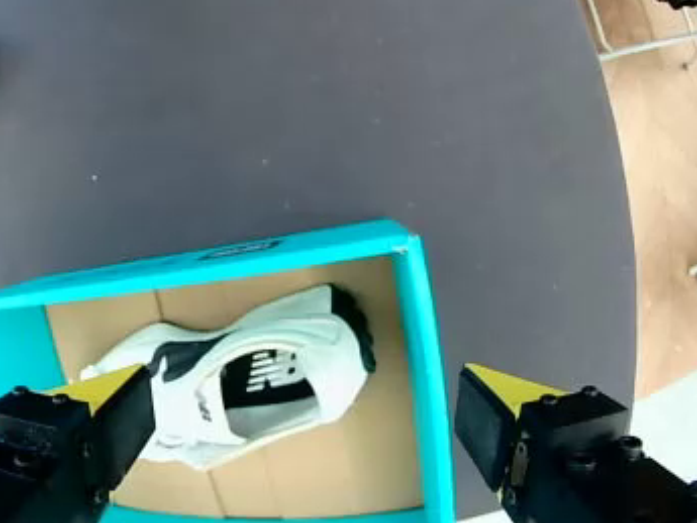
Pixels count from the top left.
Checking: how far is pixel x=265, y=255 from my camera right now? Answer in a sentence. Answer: Pixel x=265, y=255 lies at roughly 22.9cm from the camera.
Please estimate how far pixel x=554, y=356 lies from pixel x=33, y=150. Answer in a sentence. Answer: A straight line from pixel x=554, y=356 to pixel x=33, y=150 would be 56.2cm long.
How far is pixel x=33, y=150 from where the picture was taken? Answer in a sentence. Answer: The distance between the lens and pixel x=33, y=150 is 34.6cm.
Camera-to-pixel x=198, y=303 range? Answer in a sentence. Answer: Pixel x=198, y=303 lies at roughly 35.8cm from the camera.
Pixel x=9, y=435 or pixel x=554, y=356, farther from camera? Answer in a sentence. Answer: As for pixel x=9, y=435 and pixel x=554, y=356, the farther away is pixel x=554, y=356.
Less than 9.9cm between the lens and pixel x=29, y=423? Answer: Yes
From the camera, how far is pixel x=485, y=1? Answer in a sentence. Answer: Pixel x=485, y=1 appears at a camera distance of 32.0cm.
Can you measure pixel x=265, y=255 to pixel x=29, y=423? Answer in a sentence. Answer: Taking depth into account, pixel x=265, y=255 and pixel x=29, y=423 are 17.3cm apart.
